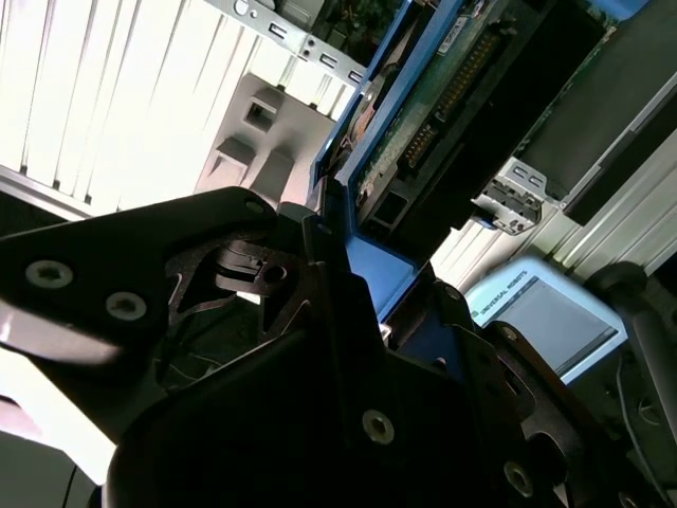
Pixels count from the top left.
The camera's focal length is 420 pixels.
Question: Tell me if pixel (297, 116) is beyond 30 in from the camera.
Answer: Nope

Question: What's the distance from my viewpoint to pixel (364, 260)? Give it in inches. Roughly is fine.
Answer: 5 in

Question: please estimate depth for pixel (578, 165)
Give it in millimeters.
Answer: 338 mm

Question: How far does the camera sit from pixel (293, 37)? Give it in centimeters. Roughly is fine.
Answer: 27 cm

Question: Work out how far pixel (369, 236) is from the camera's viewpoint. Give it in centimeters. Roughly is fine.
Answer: 13 cm

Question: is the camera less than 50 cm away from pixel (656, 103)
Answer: Yep

